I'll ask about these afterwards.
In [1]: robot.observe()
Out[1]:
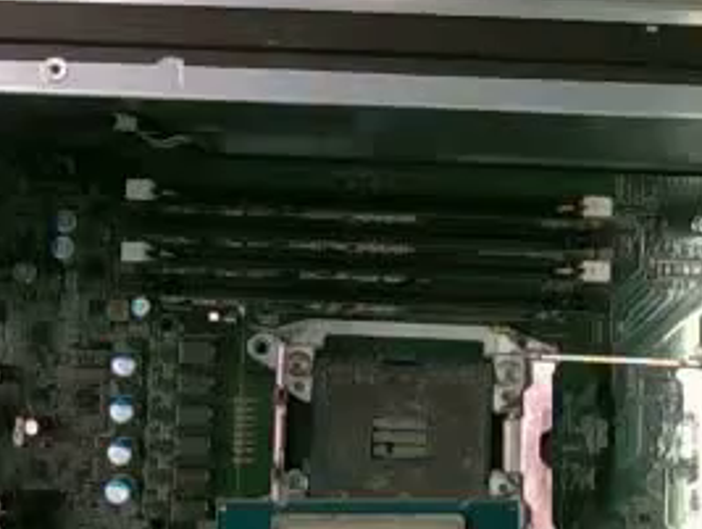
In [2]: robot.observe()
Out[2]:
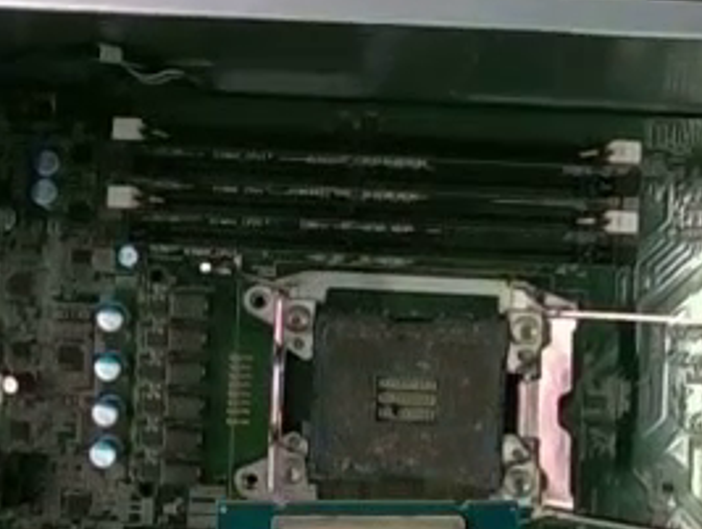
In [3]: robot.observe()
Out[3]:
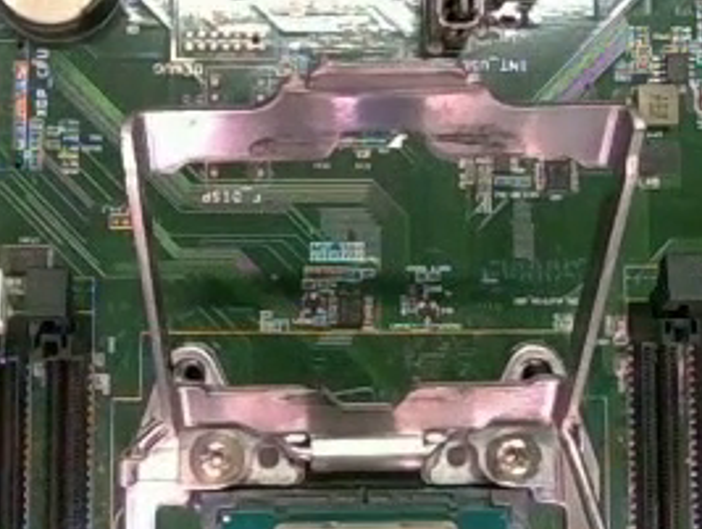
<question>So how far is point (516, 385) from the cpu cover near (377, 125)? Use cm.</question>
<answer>6.2 cm</answer>
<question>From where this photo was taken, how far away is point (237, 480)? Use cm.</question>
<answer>16.3 cm</answer>
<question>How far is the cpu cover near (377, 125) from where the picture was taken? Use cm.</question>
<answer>12.0 cm</answer>
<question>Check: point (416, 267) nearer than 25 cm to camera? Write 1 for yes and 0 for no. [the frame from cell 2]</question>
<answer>0</answer>
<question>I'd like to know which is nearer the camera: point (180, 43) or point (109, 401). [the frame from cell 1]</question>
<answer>point (180, 43)</answer>
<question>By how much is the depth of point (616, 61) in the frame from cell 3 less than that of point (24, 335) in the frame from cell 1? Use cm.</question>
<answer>17.2 cm</answer>
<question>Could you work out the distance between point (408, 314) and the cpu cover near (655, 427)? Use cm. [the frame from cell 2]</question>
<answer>8.4 cm</answer>
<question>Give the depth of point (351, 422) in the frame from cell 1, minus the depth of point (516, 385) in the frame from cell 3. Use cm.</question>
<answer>18.1 cm</answer>
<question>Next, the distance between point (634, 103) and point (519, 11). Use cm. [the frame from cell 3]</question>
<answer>2.5 cm</answer>
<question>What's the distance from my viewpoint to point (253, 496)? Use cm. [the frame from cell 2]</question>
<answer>32.2 cm</answer>
